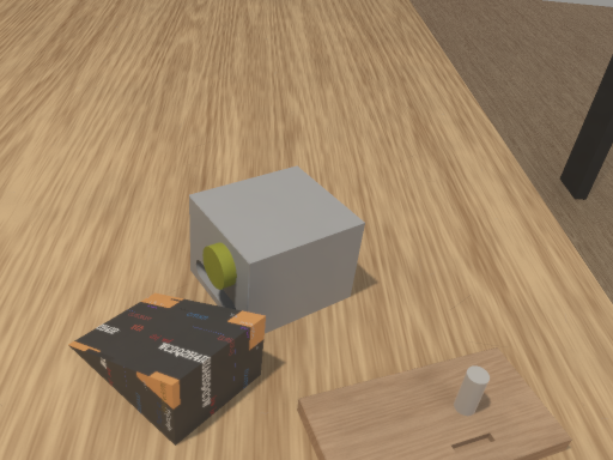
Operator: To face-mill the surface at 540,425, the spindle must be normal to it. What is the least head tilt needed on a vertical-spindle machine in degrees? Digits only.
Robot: 0
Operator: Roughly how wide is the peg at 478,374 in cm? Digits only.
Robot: 1.0
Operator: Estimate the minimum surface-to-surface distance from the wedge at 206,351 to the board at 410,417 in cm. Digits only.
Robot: 2.7
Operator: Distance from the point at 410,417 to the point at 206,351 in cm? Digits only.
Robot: 10.0
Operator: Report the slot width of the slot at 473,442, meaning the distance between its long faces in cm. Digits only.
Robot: 0.4
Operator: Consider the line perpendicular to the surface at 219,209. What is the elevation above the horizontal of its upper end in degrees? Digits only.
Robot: 90
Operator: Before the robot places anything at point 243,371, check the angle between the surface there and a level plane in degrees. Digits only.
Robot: 90
